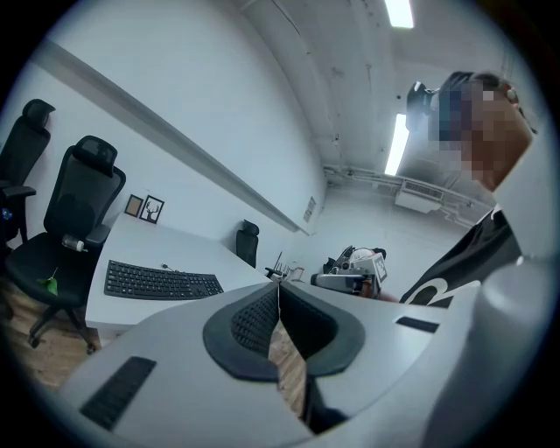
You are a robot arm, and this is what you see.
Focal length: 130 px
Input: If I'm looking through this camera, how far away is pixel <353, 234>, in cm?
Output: 277.0
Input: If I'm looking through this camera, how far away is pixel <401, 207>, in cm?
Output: 244.5
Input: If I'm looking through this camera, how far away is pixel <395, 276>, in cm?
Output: 209.5
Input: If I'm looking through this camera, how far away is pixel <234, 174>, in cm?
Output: 121.9
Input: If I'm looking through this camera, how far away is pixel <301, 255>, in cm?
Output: 312.5
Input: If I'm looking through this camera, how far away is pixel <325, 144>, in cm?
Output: 223.3
